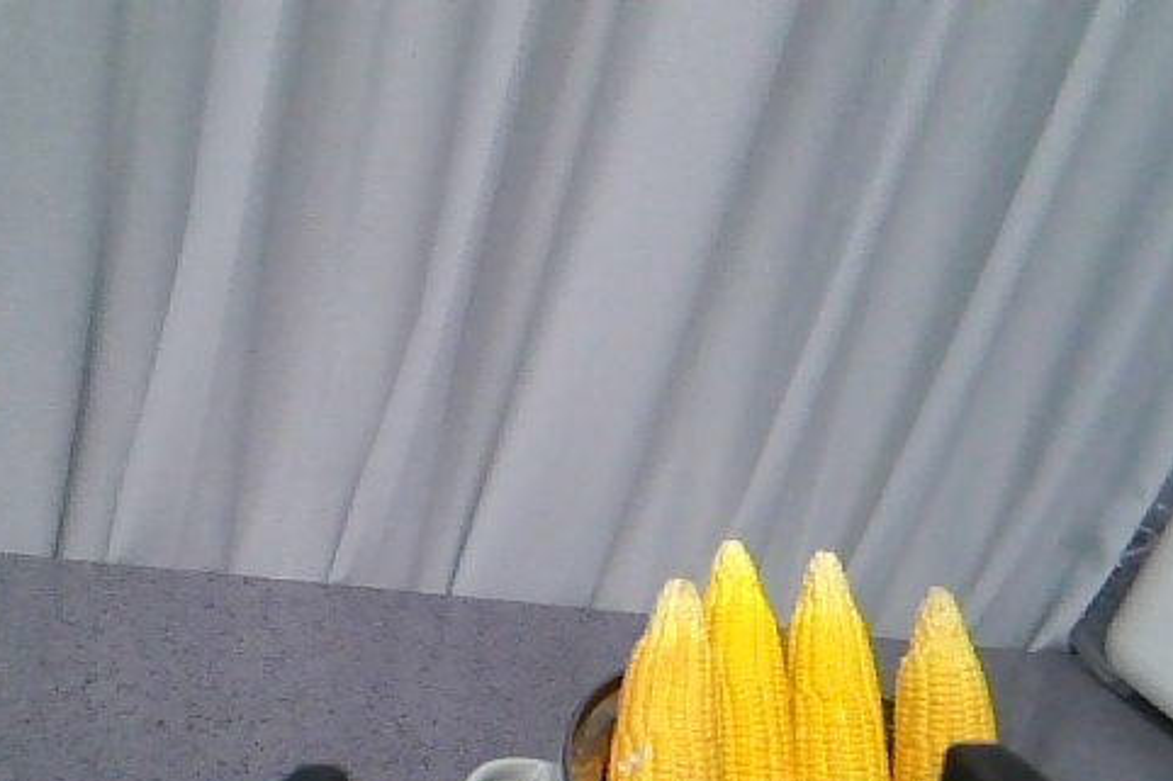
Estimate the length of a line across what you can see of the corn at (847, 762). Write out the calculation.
Real size ~ 3.9 cm
Endpoints: (799, 765), (886, 761)
Size in the image = sqrt((886 - 799)**2 + (765 - 761)**2) = 87 px
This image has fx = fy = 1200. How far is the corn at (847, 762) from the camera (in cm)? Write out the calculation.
Distance = focal length * real size / size in the image = 1200 * 3.9 / 87 = 53.8 cm
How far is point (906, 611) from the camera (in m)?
1.001
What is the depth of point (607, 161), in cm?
73.3
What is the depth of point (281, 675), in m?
0.689
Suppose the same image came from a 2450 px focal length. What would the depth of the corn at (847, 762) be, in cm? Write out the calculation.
Distance = focal length * real size / size in the image = 2450 * 3.9 / 87 = 109.8 cm
